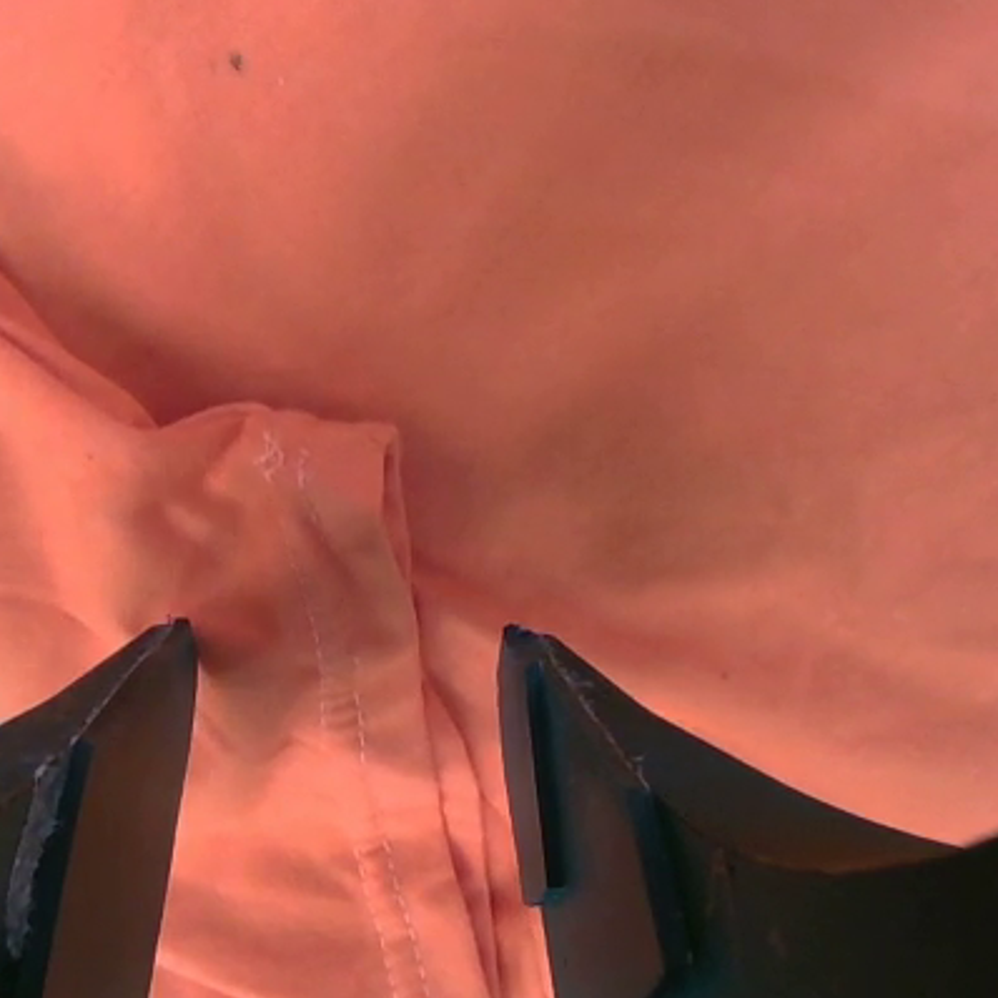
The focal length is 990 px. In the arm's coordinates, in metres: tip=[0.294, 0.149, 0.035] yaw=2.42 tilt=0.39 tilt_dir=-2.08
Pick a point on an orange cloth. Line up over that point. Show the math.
Orange cloth: at (668, 299)
Spot straight below the gripper: (357, 609)
Gap right in the picture: about 0.044 m
Gap up in the picture: about 0.050 m
Picture right, in the arm's axes = (cos(yaw), sin(yaw)) = (cos(2.42), sin(2.42)) = (-0.751, 0.661)
Picture up, in the arm's axes = (-sin(yaw), cos(yaw)) = (-0.661, -0.751)
Move = gap right * picture right + gap up * picture up = 0.044 * (-0.751, 0.661) + 0.050 * (-0.661, -0.751) = (-0.066, -0.008) m
Goal = tip + move = (0.294, 0.149) + (-0.066, -0.008) = (0.228, 0.141) m
Distance to move = sqrt((-0.066)^2 + (-0.008)^2) = 0.066 m
Lined up already (within 0.02 m)? 0.066 >= 0.02, so no
